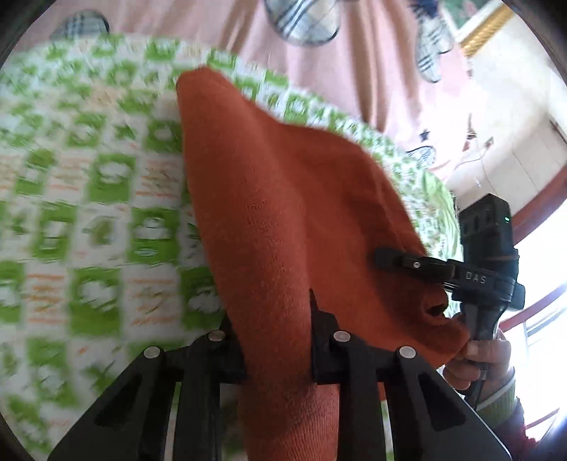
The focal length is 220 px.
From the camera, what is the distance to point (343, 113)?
311 millimetres

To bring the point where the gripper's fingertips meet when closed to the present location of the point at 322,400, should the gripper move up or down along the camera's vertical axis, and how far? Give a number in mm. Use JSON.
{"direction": "down", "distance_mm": 31}

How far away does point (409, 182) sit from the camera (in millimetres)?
427

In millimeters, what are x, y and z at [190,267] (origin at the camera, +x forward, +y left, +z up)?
(137, 60, -20)

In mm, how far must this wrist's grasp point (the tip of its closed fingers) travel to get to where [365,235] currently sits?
114

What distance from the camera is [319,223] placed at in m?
0.18

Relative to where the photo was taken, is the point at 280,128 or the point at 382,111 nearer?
the point at 280,128

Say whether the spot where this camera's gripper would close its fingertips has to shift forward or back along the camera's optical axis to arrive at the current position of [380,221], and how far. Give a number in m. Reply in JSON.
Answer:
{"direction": "forward", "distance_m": 0.067}

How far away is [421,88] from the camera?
0.30m

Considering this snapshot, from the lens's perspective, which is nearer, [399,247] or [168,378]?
[168,378]

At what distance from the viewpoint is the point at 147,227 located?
129mm

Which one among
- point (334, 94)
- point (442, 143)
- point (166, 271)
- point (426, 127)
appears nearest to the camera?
point (166, 271)

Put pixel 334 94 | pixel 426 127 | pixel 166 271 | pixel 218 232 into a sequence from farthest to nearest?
pixel 426 127 > pixel 334 94 > pixel 166 271 > pixel 218 232

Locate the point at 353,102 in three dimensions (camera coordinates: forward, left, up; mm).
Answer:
(314, -130, 236)

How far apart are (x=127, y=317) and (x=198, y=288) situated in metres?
0.05

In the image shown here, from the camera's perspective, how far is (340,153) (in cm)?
21.1

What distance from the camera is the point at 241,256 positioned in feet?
0.29

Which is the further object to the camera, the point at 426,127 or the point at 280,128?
the point at 426,127

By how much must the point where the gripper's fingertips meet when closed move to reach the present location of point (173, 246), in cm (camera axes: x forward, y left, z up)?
(0.5, 7.1, 2.9)

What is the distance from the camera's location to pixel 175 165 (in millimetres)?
156

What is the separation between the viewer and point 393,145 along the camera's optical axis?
402 millimetres

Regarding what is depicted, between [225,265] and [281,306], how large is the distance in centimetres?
3.0

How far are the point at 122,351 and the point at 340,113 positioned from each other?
0.39m

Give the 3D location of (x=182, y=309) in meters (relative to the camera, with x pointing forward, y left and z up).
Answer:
(0.123, 0.061, -0.045)

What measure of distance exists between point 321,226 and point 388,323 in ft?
0.35

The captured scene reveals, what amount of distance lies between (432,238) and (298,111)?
36.2cm

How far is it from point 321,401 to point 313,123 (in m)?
0.31
